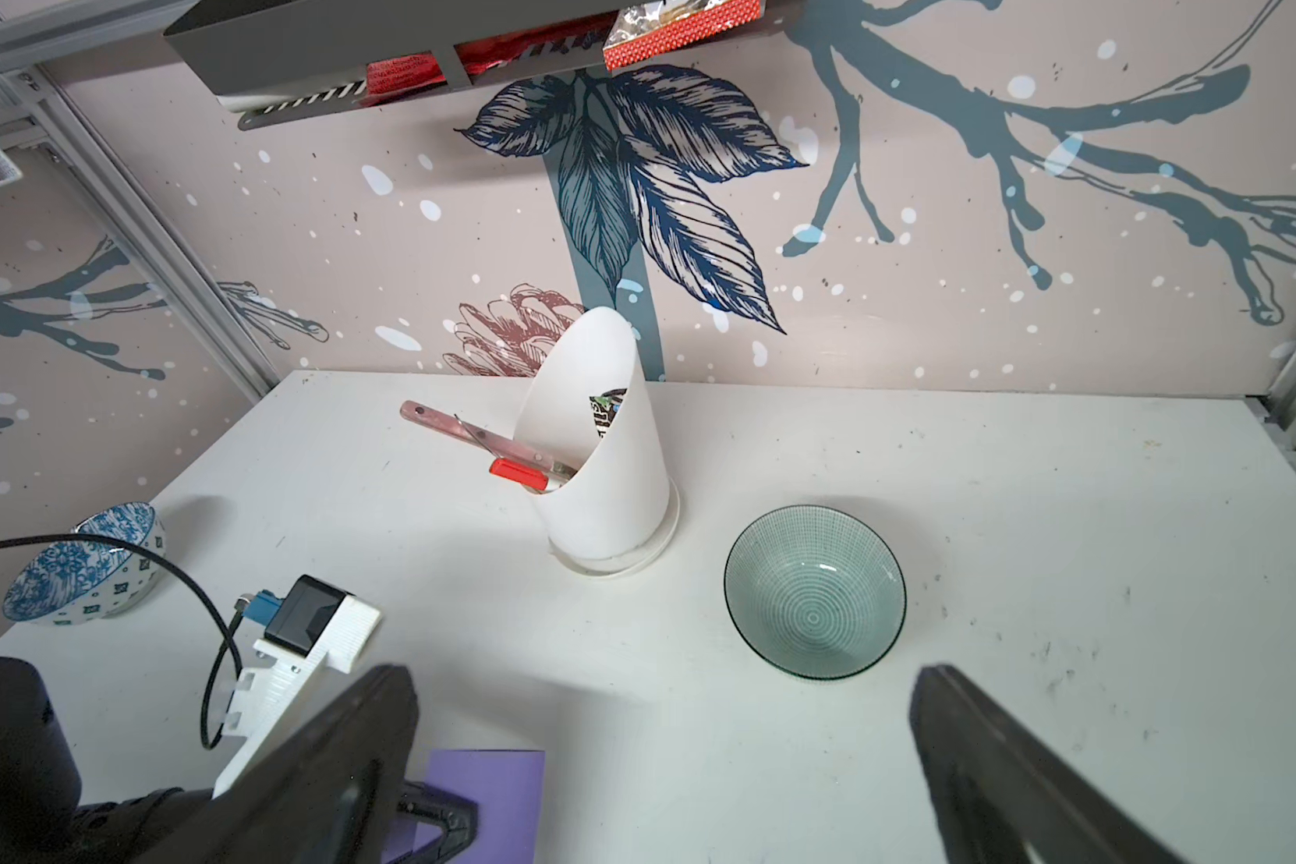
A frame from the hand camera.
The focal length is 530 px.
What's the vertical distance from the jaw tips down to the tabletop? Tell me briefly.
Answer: The fingertips are 280mm off the tabletop.
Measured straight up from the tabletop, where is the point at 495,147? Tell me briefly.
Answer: The point at 495,147 is 247mm above the tabletop.
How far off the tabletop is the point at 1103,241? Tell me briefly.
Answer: Measured up from the tabletop, the point at 1103,241 is at 117mm.
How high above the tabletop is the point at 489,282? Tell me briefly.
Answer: Relative to the tabletop, the height of the point at 489,282 is 111mm.
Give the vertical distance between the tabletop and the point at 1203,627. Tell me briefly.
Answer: Measured up from the tabletop, the point at 1203,627 is at 0mm.
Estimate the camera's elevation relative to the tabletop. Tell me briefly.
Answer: The lens's height over the tabletop is 378mm.
